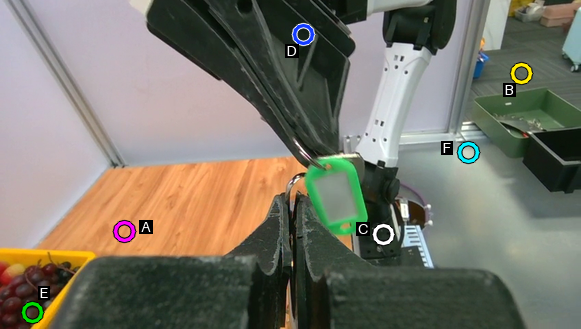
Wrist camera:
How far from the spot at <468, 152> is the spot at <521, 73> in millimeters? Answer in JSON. {"value_mm": 2909}
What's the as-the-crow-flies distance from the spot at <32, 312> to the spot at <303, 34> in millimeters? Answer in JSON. {"value_mm": 581}
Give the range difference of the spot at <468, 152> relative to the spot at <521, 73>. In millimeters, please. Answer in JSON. {"value_mm": -2134}
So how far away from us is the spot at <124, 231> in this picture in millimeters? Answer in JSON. {"value_mm": 668}
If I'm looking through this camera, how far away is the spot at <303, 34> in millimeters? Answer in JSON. {"value_mm": 160}
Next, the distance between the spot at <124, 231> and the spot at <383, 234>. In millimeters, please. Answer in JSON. {"value_mm": 565}
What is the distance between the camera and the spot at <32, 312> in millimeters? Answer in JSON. {"value_mm": 451}
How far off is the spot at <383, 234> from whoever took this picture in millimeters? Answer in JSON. {"value_mm": 553}
